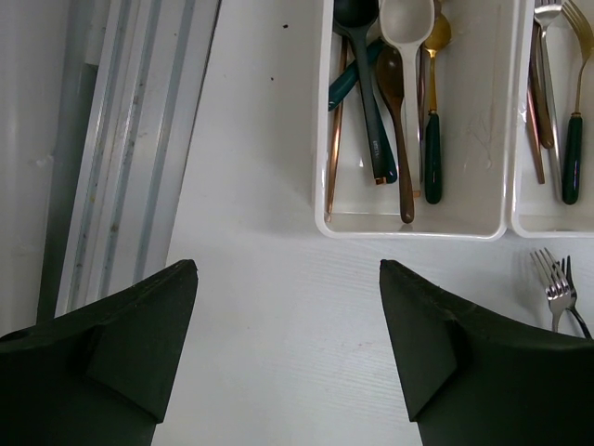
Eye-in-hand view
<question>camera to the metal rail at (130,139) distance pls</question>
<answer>34.5cm</answer>
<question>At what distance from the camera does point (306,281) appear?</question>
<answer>34.8cm</answer>
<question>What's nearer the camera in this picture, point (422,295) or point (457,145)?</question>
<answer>point (422,295)</answer>
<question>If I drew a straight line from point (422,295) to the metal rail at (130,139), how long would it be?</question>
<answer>32.9cm</answer>
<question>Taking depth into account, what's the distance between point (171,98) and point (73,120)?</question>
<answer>11.6cm</answer>
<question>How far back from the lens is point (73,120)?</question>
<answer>37.1cm</answer>
